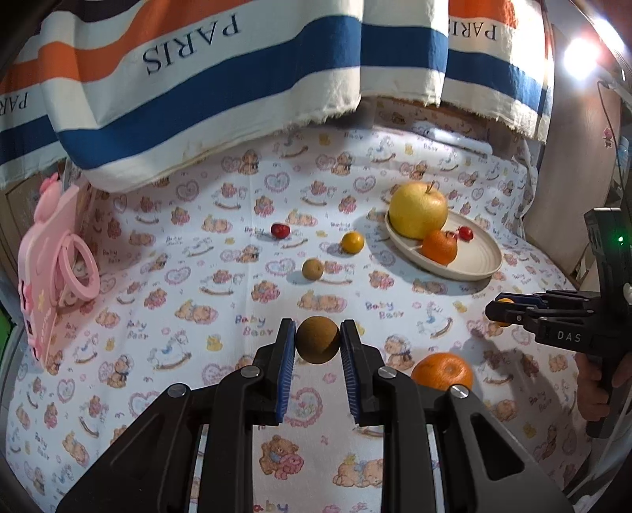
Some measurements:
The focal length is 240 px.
The range from the camera to the brown round fruit @ column 318, row 340 is 0.105 metres.
The distance from the camera to the spot at pixel column 393, row 238 is 0.304 metres.
The distance separating the spot at pixel column 196, row 377 and the brown round fruit @ column 318, row 340 is roughly 0.135 metres.
The distance between the lens and the spot at pixel column 433, row 80 is 0.210 metres.
For the spot at pixel column 405, row 147 versus the spot at pixel column 196, row 377, the deeper object is the spot at pixel column 405, row 147.
